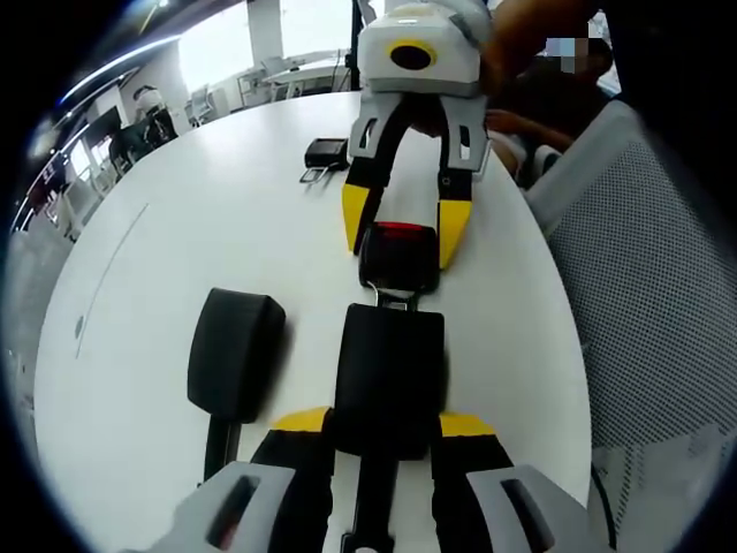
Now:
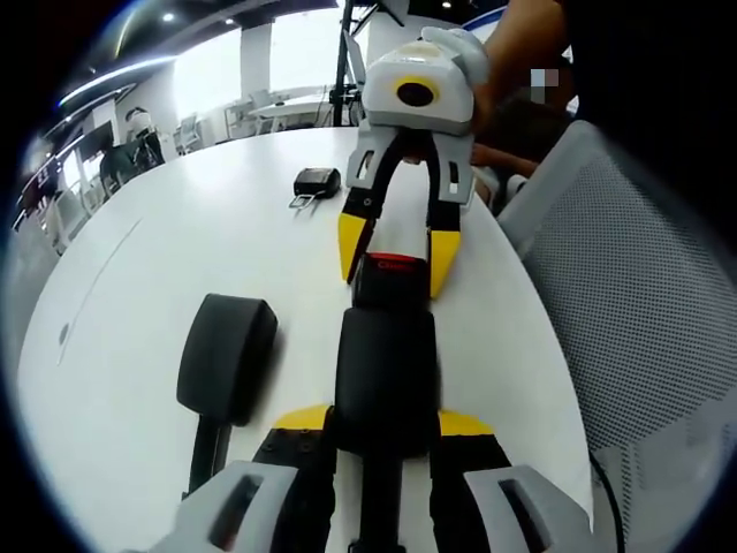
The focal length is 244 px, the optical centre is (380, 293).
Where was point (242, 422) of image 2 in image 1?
[251, 419]
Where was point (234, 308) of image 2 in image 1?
[238, 304]
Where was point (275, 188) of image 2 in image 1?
[287, 161]
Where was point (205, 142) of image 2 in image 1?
[219, 111]
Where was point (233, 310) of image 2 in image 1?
[237, 307]
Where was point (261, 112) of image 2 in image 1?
[276, 78]
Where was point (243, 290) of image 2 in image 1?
[251, 277]
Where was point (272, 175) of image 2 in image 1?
[284, 147]
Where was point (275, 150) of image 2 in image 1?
[288, 119]
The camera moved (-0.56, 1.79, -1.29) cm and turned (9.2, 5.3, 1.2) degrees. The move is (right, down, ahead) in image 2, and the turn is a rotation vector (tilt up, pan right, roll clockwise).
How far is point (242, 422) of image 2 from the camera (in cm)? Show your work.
Same point in image 1: (251, 419)
Lens distortion: too large to triangulate
Estimated depth ≈ 10.4 cm
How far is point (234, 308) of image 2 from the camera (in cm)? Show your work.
Same point in image 1: (238, 304)
Lens distortion: too large to triangulate
Estimated depth ≈ 12.4 cm
